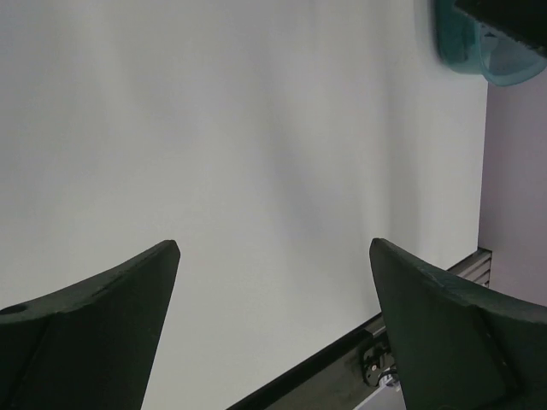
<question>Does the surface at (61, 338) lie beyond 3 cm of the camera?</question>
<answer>Yes.</answer>
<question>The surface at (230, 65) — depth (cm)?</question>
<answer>32.4</answer>
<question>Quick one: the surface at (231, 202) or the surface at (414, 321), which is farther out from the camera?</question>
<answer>surface at (231, 202)</answer>
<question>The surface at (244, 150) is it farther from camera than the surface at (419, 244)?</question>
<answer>No.</answer>
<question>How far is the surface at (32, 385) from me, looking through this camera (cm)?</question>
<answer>6.3</answer>
